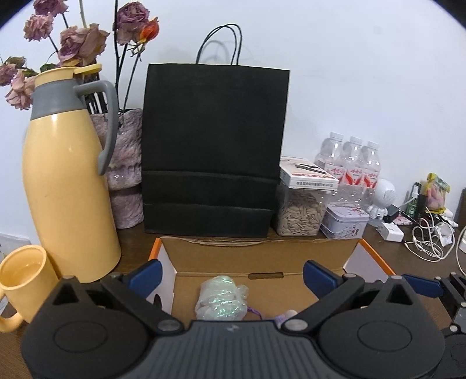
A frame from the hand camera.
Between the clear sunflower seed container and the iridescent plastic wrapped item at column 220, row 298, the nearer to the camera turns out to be the iridescent plastic wrapped item.
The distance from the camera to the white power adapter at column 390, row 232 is 0.446m.
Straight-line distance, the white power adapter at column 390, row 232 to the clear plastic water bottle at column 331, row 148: 0.264m.
